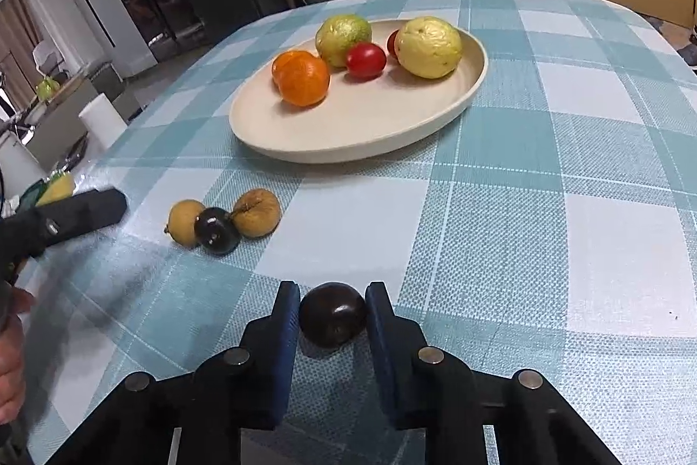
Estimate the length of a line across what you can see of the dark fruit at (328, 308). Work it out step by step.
Actual span ≈ 2.2 cm
Edge pixels: (316, 286), (347, 341)
Span in the image = sqrt((347 - 316)^2 + (341 - 286)^2) = 63 px
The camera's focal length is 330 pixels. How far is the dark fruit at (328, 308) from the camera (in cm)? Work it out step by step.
Distance = focal length * actual span / span in the image = 330 * 2.2 / 63 = 11.5 cm
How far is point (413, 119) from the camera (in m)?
0.193
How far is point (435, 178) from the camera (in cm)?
16.7
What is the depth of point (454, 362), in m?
0.073
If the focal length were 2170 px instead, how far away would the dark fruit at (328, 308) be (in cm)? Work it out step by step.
Distance = focal length * actual span / span in the image = 2170 * 2.2 / 63 = 75.8 cm
